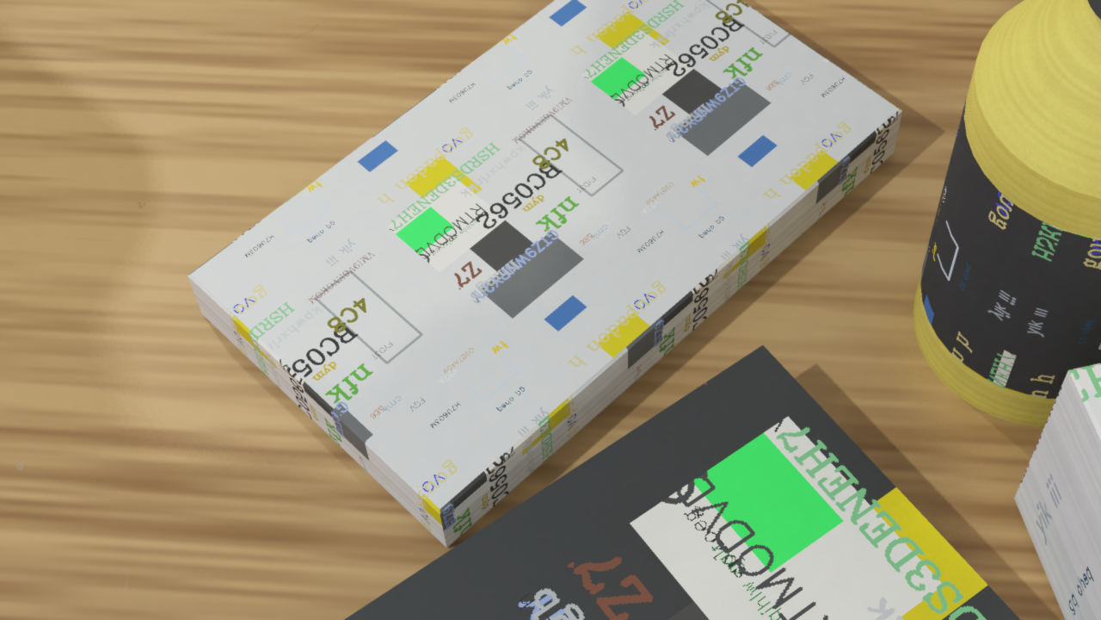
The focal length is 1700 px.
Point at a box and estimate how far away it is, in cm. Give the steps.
Pixel: (540, 237)
Edges: (311, 417), (764, 16)
Size in the image = √((764 − 311)² + (417 − 16)²) = 605 px
Physical size ≈ 18.3 cm
Depth = focal length × physical size / size in the image = 1700 × 18.3 / 605 = 51.4 cm
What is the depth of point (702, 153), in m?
0.49
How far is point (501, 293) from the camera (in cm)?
46.3
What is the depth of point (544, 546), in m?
0.42
